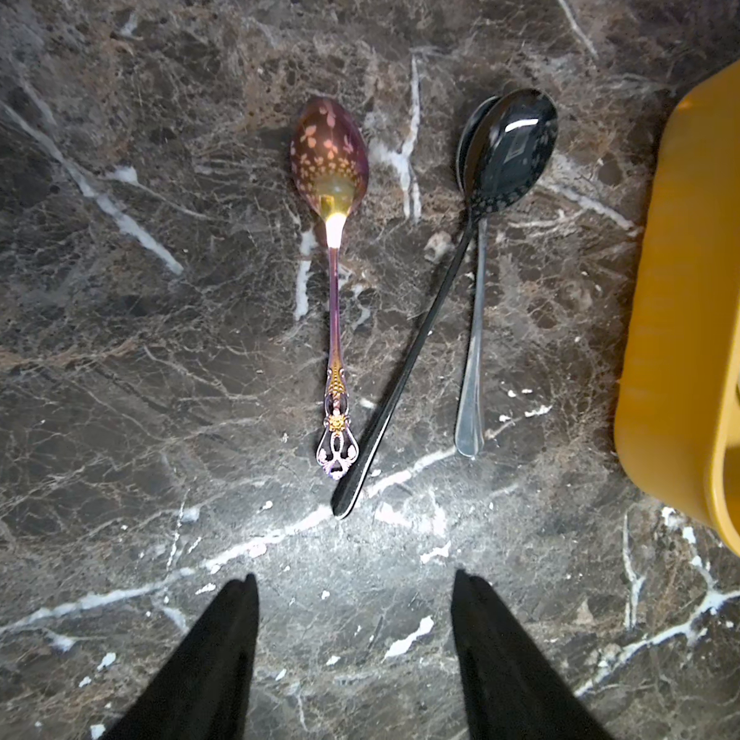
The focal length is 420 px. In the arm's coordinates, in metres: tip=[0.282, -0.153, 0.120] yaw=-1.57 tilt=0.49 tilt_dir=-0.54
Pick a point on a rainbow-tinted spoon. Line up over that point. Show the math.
Rainbow-tinted spoon: at (327, 150)
Where the gripper would land: (287, 460)
Offset right in the picture ~ 0.015 m
Offset up in the picture ~ 0.130 m
Picture right, in the arm's axes = (cos(yaw), sin(yaw)) = (cos(-1.57), sin(-1.57)) = (0.001, -1.000)
Picture up, in the arm's axes = (-sin(yaw), cos(yaw)) = (1.000, 0.001)
Move = offset right * picture right + offset up * picture up = 0.015 * (0.001, -1.000) + 0.130 * (1.000, 0.001) = (0.130, -0.015) m
Target = tip + move = (0.282, -0.153) + (0.130, -0.015) = (0.412, -0.168) m
Distance to move = sqrt(0.130**2 + (-0.015)**2) = 0.131 m
Lined up before the move (within 0.02 m)? 0.131 >= 0.02, so no
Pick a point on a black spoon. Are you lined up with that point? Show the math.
Black spoon: at (512, 142)
Where the gripper would land: (287, 460)
Offset right in the picture ~ 0.098 m
Offset up in the picture ~ 0.137 m
Picture right, in the arm's axes = (cos(yaw), sin(yaw)) = (cos(-1.57), sin(-1.57)) = (0.001, -1.000)
Picture up, in the arm's axes = (-sin(yaw), cos(yaw)) = (1.000, 0.001)
Move = offset right * picture right + offset up * picture up = 0.098 * (0.001, -1.000) + 0.137 * (1.000, 0.001) = (0.137, -0.098) m
Target = tip + move = (0.282, -0.153) + (0.137, -0.098) = (0.419, -0.251) m
Distance to move = sqrt(0.137**2 + (-0.098)**2) = 0.168 m
Lined up (within 0.02 m)? 0.168 >= 0.02, so no
